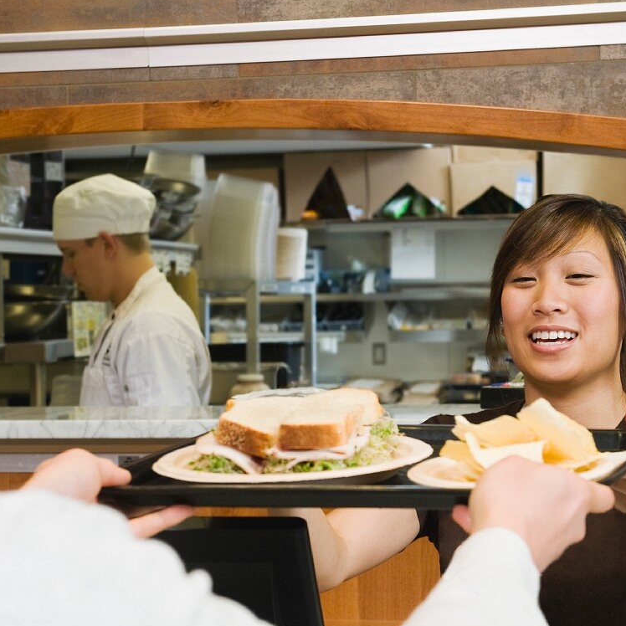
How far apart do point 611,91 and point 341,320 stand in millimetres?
4546

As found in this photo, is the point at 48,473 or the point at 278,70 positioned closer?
the point at 48,473

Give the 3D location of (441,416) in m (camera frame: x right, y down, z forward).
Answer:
(0.23, 0.18, 1.89)

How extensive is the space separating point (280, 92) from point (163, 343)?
3.09 ft

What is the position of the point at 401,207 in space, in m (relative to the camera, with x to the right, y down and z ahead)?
(0.58, -0.69, 7.04)

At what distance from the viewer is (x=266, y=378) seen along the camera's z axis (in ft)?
18.8

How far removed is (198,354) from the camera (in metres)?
3.79

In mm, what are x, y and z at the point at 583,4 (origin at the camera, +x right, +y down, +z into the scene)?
(788, -898, 3118)

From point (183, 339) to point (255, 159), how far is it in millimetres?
4906

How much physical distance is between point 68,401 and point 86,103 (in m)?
1.69

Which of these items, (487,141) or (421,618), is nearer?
(421,618)

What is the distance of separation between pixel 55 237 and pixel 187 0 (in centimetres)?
110

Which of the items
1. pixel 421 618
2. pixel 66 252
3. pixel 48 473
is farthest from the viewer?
pixel 66 252

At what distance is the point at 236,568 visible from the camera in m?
1.15

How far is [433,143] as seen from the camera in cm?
341

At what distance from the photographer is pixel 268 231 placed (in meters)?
6.13

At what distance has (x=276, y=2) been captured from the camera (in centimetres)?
331

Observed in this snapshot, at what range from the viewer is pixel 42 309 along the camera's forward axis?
5398 millimetres

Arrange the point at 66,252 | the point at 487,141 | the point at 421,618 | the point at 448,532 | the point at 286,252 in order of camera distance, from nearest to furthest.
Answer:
1. the point at 421,618
2. the point at 448,532
3. the point at 487,141
4. the point at 66,252
5. the point at 286,252

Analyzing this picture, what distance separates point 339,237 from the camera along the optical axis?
8.07 m

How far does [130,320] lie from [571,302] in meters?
2.22

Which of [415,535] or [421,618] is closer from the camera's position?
[421,618]

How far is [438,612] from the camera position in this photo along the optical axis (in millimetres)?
774
